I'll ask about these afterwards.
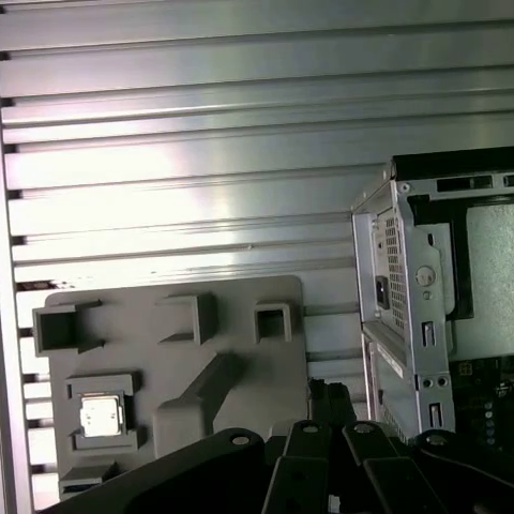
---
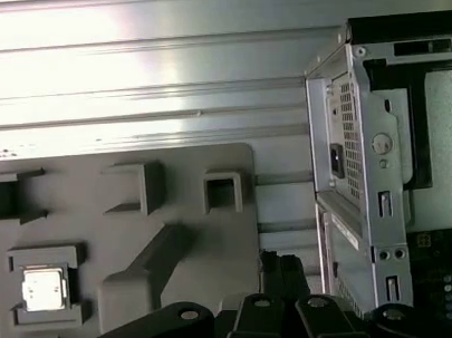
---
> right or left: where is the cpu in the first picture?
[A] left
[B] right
[A] left
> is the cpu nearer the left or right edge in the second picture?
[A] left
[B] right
[A] left
